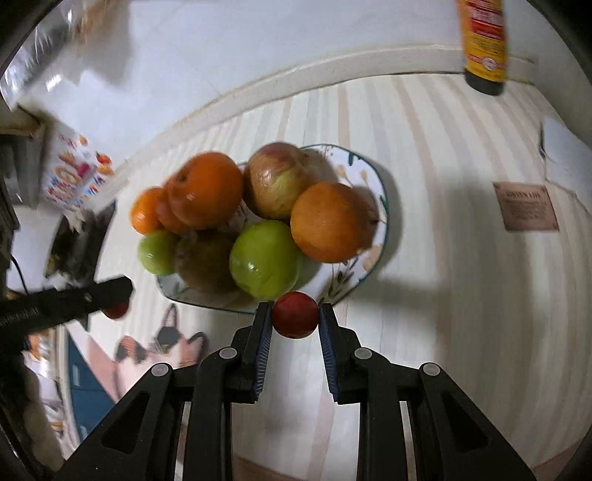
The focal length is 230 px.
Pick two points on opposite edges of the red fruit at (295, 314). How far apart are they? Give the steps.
Actual span ≈ 2.5 cm
Edges: (295, 291), (295, 338)
Span in the image = 338 - 291 = 47 px
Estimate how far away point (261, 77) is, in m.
0.284
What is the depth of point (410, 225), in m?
0.168
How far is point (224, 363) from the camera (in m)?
0.068
